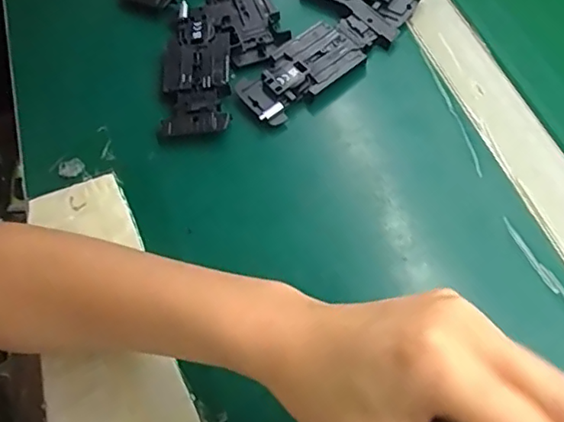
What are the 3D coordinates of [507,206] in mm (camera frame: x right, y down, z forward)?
(138, -3, 353)

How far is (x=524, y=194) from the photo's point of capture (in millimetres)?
357

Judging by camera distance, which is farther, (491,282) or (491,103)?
(491,103)

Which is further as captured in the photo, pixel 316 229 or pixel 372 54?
pixel 372 54

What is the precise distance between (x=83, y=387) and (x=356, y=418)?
177 mm

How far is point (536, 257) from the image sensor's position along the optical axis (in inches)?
13.29

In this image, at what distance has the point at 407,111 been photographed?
0.392 metres

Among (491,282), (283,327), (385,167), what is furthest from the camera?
(385,167)

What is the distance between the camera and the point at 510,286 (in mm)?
333

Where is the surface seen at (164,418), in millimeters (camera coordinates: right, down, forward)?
(-60, 107, 303)

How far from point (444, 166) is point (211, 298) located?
19.5 centimetres

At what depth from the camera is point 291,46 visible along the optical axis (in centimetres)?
40.9

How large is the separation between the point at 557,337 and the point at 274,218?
17.4 cm

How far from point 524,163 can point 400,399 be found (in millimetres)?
234

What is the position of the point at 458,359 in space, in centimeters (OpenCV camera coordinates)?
(5.4, 4.5, 17.8)

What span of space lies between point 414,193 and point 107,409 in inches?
8.53

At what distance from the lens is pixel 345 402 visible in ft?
0.646

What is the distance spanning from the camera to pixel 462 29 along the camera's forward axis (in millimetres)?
424

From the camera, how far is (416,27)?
42.9 cm

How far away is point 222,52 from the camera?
0.409 meters

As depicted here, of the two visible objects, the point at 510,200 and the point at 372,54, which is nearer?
the point at 510,200

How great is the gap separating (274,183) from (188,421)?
151mm

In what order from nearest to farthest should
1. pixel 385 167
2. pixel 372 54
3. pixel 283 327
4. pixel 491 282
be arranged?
pixel 283 327, pixel 491 282, pixel 385 167, pixel 372 54
